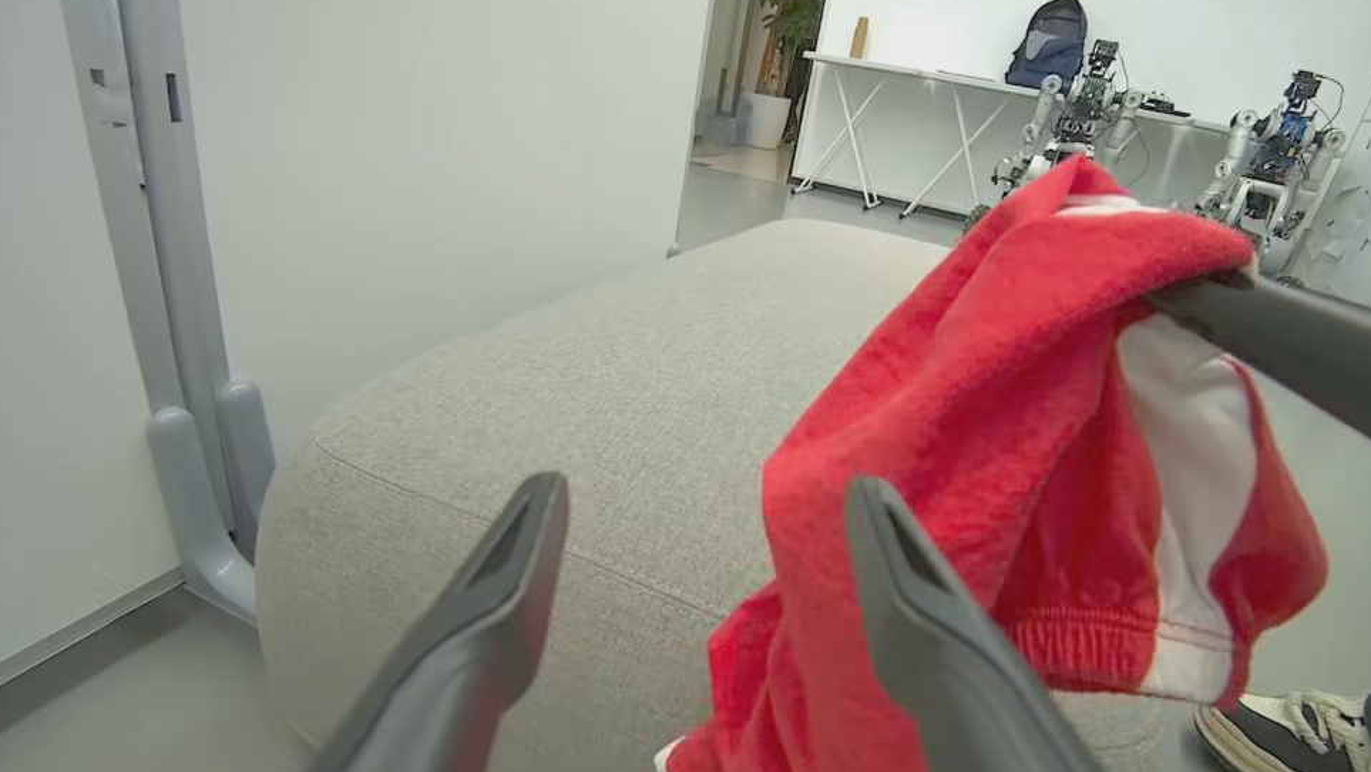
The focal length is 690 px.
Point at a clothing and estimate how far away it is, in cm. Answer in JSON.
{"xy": [1061, 426], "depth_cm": 14.3}
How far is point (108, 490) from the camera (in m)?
0.56
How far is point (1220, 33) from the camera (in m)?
2.85
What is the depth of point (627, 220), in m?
1.20
